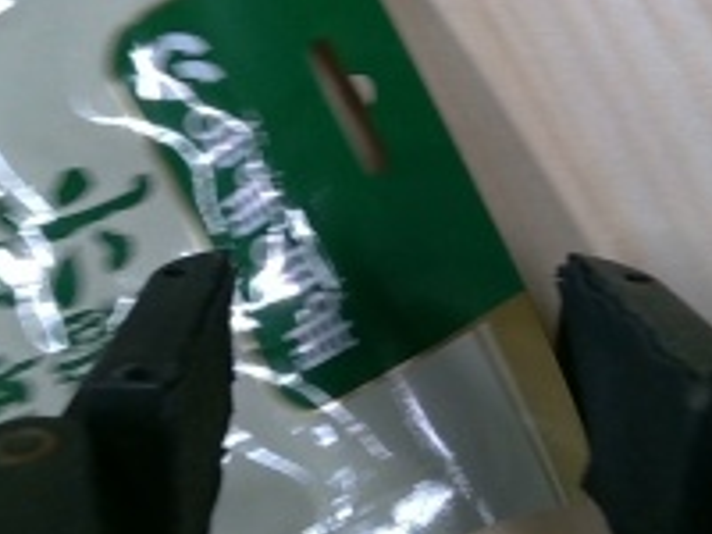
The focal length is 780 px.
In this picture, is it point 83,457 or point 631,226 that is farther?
point 631,226

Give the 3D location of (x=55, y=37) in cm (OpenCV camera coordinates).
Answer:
(-5.6, -4.2, 13.9)

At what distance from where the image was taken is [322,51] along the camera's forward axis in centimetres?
12.6

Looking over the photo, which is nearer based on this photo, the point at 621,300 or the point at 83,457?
the point at 83,457

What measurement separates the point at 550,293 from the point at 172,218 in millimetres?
65

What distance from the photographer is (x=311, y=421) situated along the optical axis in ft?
0.442

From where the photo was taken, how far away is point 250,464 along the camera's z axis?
137 millimetres

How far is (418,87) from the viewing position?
0.123 metres

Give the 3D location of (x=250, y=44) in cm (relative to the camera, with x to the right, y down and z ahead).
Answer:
(-1.8, -3.7, 12.9)

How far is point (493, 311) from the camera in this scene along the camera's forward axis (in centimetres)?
12.5

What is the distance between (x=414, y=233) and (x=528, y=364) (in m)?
0.028

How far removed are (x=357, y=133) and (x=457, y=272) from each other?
2.8 cm

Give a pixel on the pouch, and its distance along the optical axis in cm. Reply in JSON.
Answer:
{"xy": [12, 268], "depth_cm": 13.9}

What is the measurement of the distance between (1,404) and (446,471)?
3.10 inches

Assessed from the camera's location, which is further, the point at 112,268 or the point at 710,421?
the point at 112,268

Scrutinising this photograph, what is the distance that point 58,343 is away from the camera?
132 millimetres

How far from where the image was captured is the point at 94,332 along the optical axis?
130mm

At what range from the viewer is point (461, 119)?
0.127m
